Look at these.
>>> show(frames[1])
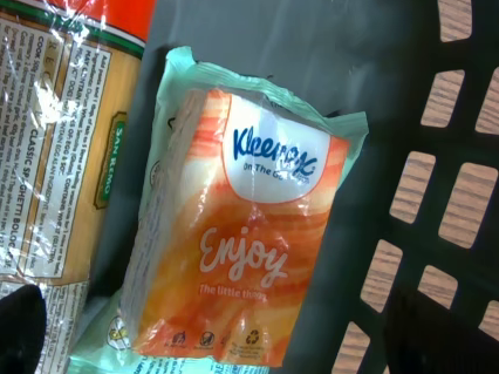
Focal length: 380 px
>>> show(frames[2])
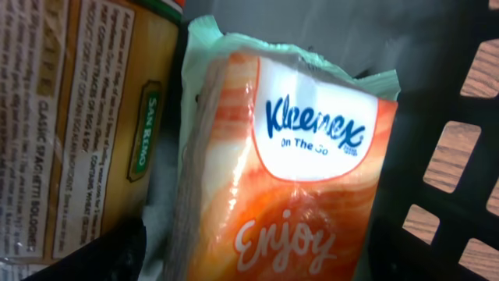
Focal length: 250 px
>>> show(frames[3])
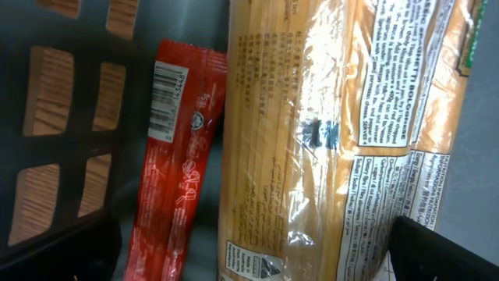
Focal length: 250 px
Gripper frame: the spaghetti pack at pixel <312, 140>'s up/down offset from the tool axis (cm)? 4.1 up
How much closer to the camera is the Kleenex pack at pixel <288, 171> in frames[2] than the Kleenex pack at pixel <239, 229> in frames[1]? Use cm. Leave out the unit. 3.7
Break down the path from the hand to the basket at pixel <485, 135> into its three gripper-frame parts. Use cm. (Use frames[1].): 9.1 to the right, 2.9 up and 4.3 forward
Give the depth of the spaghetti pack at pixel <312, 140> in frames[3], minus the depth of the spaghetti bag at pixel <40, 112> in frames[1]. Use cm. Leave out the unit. -4.3
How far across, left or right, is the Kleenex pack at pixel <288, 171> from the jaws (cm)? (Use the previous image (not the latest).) 1.2 to the right
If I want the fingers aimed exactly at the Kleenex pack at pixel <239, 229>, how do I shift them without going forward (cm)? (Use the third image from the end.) 1.1 to the right and 0.9 up
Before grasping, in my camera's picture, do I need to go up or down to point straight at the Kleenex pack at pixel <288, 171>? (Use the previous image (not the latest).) up
